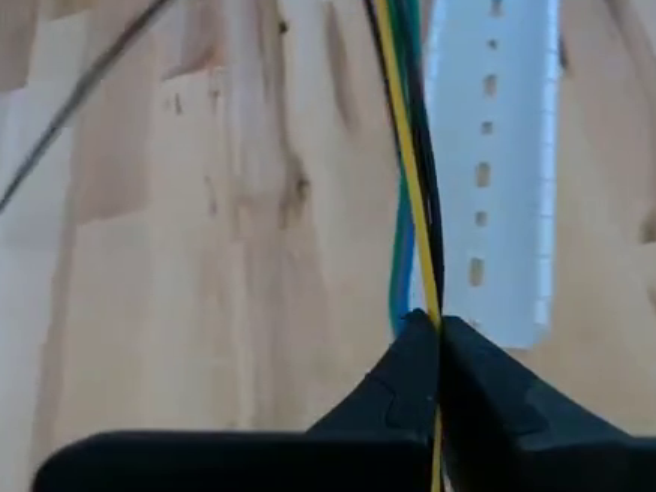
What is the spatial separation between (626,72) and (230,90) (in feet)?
0.646

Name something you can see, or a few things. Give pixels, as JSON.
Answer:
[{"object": "cables", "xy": [416, 162]}]

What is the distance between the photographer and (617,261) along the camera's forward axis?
0.589 feet

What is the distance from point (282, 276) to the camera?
22.2cm

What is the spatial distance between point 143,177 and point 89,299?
66mm

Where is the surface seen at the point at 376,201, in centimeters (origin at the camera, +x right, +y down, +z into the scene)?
(2.2, -2.0, 22.1)

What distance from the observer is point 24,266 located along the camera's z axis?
0.269 meters

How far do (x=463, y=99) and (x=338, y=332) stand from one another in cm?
12.3

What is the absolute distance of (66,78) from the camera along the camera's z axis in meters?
0.309

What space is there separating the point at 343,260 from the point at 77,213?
5.82 inches

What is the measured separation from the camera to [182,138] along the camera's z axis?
26.7cm

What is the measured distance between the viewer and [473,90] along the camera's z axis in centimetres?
22.5

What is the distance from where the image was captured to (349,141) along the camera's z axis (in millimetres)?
236

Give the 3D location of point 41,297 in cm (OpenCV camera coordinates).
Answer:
(-14.0, 2.6, 25.8)

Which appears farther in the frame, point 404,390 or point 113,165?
point 113,165

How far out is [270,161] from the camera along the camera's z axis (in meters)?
0.246

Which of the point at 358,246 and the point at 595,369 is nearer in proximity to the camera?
the point at 595,369

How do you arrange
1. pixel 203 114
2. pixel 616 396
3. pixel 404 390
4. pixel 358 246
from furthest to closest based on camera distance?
1. pixel 203 114
2. pixel 358 246
3. pixel 616 396
4. pixel 404 390
